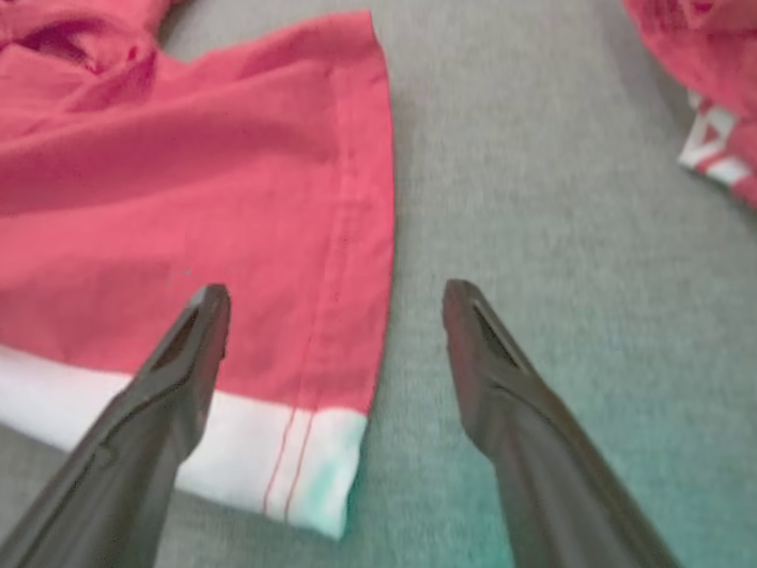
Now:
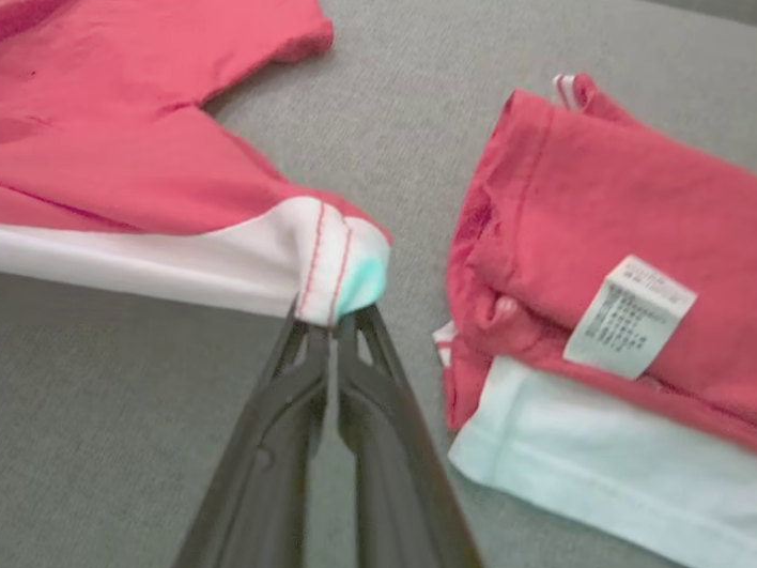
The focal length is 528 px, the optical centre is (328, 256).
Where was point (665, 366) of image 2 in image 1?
out of view
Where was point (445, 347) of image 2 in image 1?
[715, 161]
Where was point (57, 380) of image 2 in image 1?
hidden
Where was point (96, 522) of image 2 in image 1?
out of view
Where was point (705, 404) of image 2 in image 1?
out of view
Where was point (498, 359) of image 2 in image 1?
out of view
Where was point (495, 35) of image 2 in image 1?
out of view
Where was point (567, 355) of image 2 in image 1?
out of view
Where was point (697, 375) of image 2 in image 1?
out of view
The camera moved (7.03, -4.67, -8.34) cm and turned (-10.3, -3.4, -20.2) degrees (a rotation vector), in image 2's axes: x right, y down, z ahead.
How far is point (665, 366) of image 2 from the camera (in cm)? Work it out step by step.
In image 1: out of view, so can't triangulate
Depth ≈ 18.3 cm
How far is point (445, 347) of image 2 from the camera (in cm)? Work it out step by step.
In image 1: (715, 161)
Lens distortion: small
Corrected for the turn = (715, 161) rotated by (10.3, 3.4, 20.2) degrees = (803, 213)
Shift in x = 803 − 445 = 358 px
Pixels from centre = 803 − 328 = 475 px
Depth = (focal length × move right − pixels from centre × move ahead) ÷ shift = (528 × 7.03 − 475 × (-8.34)) ÷ 358 = (3711.84 − (-3961.5)) ÷ 358 = 7673.34 ÷ 358 = 21.4 cm
